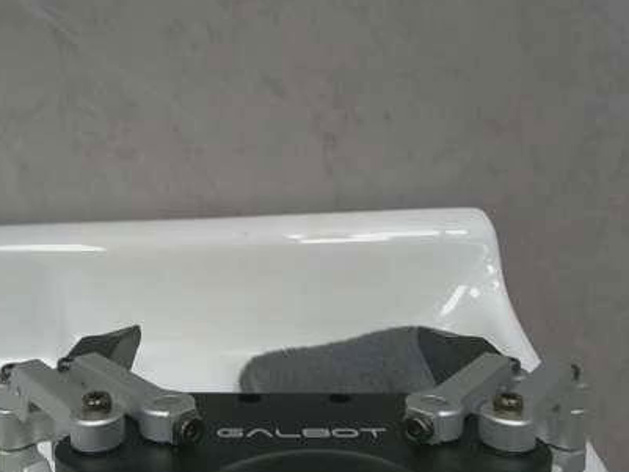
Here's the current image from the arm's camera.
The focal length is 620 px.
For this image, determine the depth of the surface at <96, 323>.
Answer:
29.6 centimeters
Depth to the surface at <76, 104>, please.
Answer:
27.7 centimeters
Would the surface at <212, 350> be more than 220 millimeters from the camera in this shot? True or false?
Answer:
True
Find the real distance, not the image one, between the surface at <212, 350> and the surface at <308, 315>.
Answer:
4.9 centimeters
